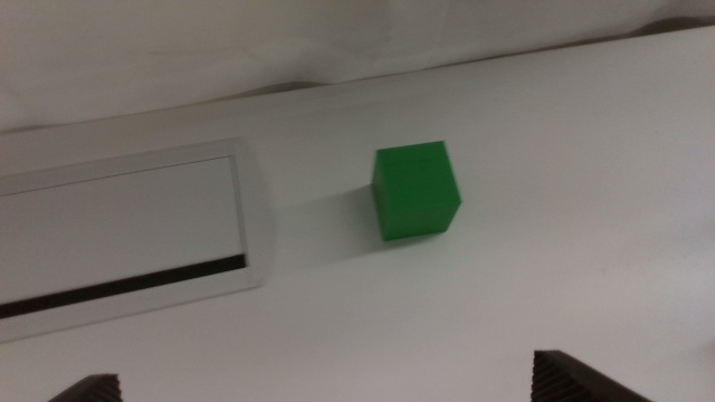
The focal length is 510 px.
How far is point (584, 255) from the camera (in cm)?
36.9
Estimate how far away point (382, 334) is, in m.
0.35
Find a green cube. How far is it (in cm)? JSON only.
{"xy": [418, 200], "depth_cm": 33.8}
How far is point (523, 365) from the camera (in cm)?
33.7
